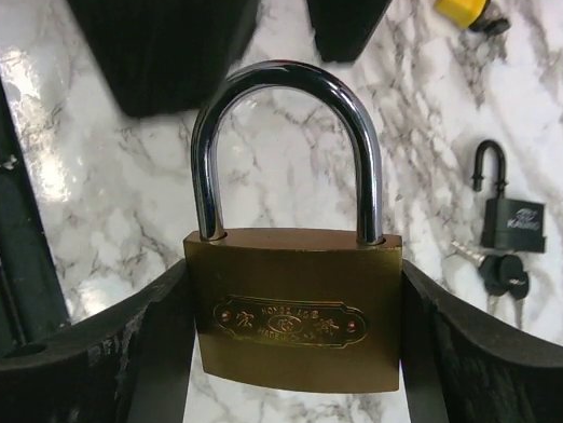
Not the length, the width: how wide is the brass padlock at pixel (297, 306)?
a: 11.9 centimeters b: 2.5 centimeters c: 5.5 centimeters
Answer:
c: 5.5 centimeters
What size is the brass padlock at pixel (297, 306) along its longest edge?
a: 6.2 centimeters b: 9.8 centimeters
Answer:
b: 9.8 centimeters
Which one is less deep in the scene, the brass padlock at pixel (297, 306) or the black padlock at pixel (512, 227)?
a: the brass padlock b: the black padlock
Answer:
a: the brass padlock
